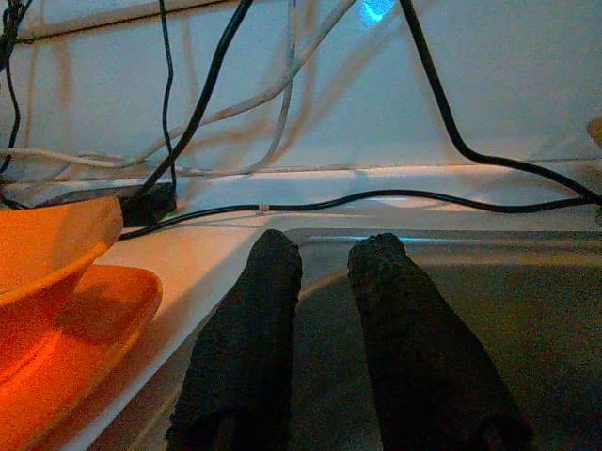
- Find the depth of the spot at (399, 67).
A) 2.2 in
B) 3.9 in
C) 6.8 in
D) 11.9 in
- D)
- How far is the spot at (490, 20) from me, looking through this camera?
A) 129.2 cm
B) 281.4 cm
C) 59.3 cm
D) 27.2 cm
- D)
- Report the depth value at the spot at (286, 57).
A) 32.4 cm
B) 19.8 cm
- A)
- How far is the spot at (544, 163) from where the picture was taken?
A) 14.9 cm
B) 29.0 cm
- B)
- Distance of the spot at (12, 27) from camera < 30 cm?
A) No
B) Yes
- A)
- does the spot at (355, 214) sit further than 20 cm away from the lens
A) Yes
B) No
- A)
